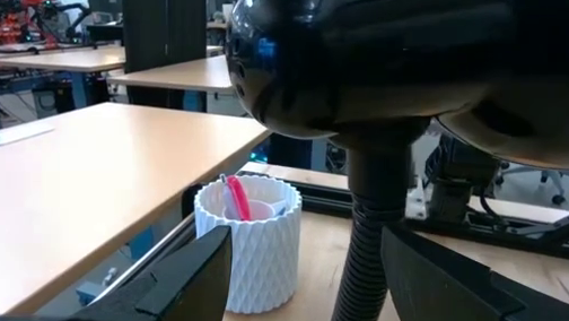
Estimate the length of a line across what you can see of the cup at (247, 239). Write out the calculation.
Physical size ≈ 15.2 cm
Edges: (247, 176), (247, 313)
Size in the image = 313 - 176 = 137 px
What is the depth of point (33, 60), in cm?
220.5
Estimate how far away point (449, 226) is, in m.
0.55
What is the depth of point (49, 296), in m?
0.46
